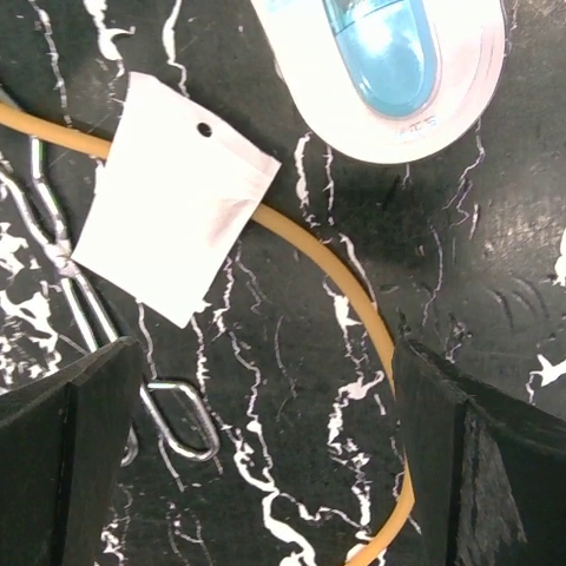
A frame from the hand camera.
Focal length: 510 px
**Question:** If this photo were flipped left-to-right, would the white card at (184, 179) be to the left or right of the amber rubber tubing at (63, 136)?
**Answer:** left

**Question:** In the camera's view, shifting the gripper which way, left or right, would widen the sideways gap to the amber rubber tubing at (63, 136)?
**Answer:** right

